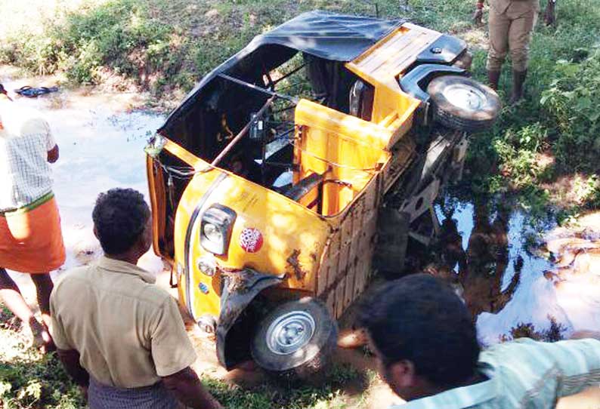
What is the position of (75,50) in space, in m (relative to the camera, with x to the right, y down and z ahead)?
(-3.66, -2.53, 10.08)

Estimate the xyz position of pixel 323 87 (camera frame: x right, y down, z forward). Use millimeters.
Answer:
(235, -1198, 6285)

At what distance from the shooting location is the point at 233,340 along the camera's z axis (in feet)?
14.3

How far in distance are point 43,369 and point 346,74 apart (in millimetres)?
3780

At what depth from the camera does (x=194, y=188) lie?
4551 mm

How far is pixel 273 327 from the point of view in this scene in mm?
4219

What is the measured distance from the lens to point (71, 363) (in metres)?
2.71

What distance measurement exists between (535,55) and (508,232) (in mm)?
3176

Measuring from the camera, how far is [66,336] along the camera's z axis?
253 centimetres

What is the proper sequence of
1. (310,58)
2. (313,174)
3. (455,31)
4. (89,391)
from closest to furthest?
1. (89,391)
2. (313,174)
3. (310,58)
4. (455,31)

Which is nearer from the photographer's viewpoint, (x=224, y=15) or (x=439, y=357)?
(x=439, y=357)

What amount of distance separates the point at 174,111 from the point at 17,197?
178cm

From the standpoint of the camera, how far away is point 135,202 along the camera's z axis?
8.14 ft

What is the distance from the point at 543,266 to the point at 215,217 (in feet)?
10.8

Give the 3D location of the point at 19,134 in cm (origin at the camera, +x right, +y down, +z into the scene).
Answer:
(-167, -42, 367)

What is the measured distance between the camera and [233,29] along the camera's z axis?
9.88m

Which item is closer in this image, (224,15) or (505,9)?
(505,9)

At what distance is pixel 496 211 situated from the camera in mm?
6688

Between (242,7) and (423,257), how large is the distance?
650cm

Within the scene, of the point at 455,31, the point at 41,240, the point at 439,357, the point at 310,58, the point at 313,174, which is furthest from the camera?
the point at 455,31

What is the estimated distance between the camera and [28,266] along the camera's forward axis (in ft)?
13.4

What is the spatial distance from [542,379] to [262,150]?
13.0 feet

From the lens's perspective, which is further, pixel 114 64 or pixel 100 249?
pixel 114 64
